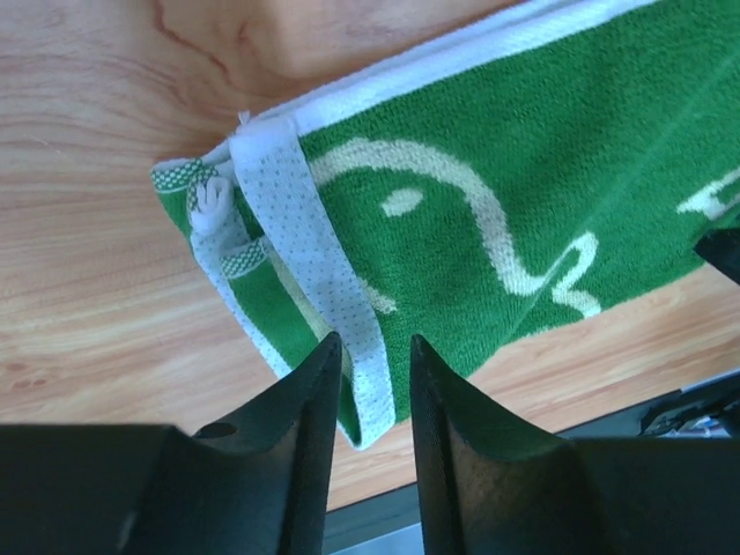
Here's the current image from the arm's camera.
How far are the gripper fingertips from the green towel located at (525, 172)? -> Around 7.0 cm, I'd say.
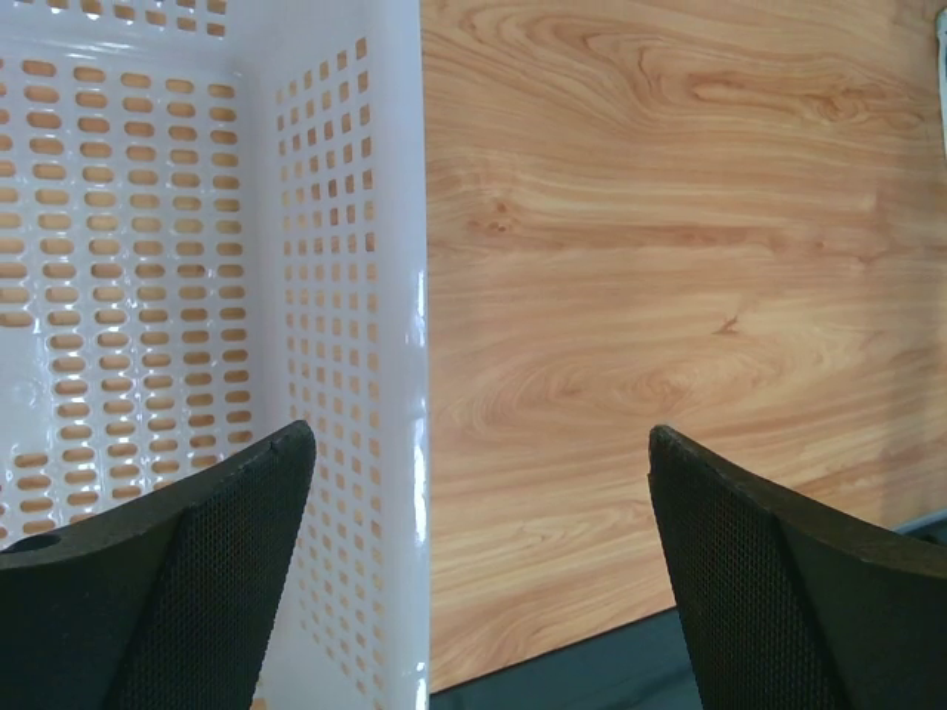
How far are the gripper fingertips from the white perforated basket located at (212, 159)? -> Around 18.9 cm, I'd say.
